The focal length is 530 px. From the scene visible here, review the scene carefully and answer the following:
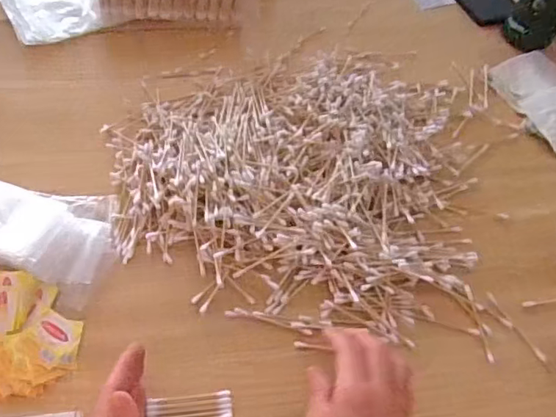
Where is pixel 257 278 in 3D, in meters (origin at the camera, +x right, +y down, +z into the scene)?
(-0.021, 0.064, 0.490)

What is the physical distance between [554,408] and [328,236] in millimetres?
225

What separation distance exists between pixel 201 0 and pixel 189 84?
0.123 meters

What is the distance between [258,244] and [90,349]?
17.6 cm

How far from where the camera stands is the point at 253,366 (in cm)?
45.2

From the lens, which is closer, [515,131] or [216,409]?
[216,409]

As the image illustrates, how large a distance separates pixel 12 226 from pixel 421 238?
388 millimetres

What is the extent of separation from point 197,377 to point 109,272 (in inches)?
4.83

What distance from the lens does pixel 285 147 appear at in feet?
1.832

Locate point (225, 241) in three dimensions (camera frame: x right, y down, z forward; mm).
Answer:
(-51, 30, 491)

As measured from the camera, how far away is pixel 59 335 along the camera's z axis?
432 mm

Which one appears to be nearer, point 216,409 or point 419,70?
point 216,409

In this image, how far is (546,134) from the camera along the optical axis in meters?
0.619

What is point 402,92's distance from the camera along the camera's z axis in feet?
2.051

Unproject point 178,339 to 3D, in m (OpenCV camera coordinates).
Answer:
(-0.087, 0.113, 0.455)

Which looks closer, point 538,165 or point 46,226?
point 46,226

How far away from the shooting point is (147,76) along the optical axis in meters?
0.609

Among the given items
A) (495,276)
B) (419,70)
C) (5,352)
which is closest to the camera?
(5,352)

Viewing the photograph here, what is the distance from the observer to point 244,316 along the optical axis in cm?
47.3

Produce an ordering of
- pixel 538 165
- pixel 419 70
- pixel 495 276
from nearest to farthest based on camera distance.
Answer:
1. pixel 495 276
2. pixel 538 165
3. pixel 419 70

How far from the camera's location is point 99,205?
0.505m

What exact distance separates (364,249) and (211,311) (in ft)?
0.503

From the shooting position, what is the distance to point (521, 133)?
629 mm
